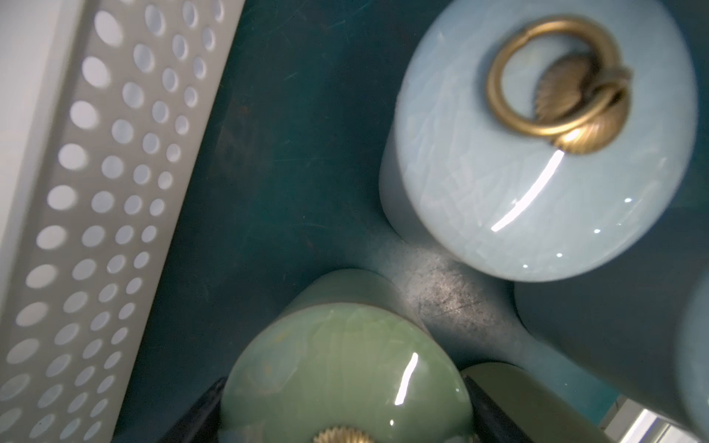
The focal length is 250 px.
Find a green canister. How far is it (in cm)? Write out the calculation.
Location: (337, 364)
Endpoints: (239, 355), (448, 355)
Size in the image = 448 - 239 = 209 px
Real size ≈ 6.0 cm
Distance from the camera = focal length × real size / size in the image = 250 × 6.0 / 209 = 7.2 cm
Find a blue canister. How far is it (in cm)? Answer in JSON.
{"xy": [537, 153], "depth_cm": 6.0}
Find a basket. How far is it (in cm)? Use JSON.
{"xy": [115, 184], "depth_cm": 9.8}
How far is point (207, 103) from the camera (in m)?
0.132
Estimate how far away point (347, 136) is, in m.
0.153
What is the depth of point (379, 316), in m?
0.068
